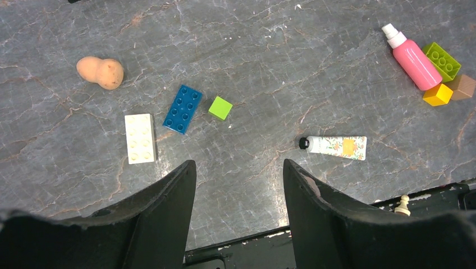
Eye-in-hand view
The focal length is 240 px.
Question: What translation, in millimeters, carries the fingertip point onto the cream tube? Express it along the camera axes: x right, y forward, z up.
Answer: (161, 219, 0)

